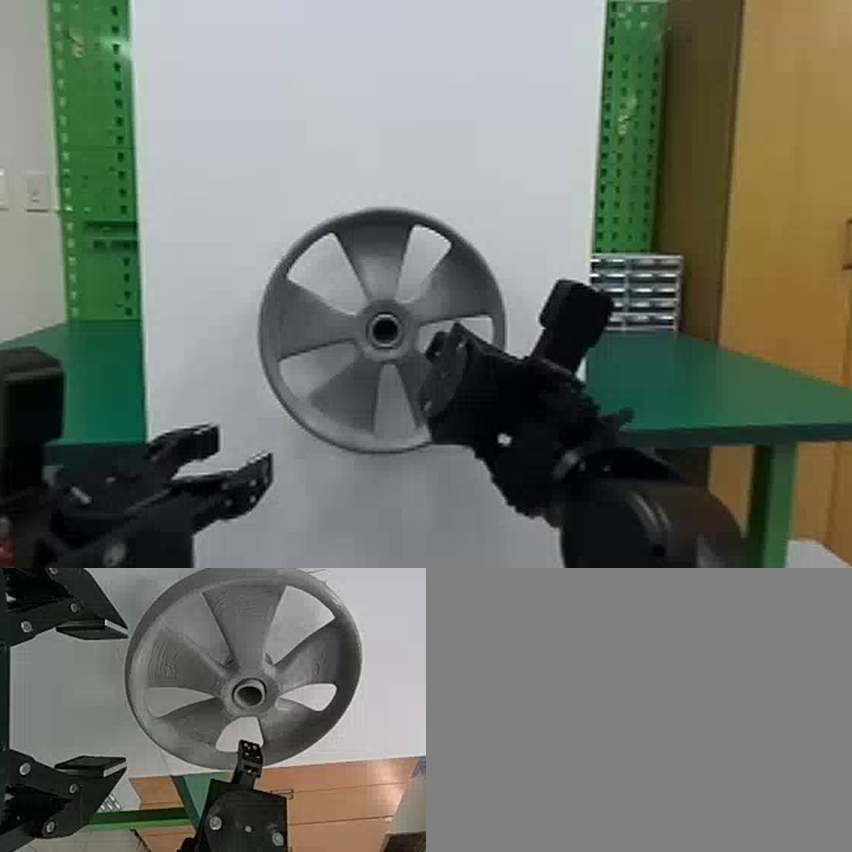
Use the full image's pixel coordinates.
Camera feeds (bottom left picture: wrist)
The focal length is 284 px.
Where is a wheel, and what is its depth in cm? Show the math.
Location: (247, 623)
Edge pixels: (126, 665), (361, 665)
Apparent span = 361 - 126 = 235 px
Real span: about 26.4 cm
Depth = focal length * real span / apparent span = 284 * 26.4 / 235 = 31.9 cm
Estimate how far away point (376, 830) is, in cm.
174.5
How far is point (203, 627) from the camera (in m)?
0.396
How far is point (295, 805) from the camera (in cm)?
156.8
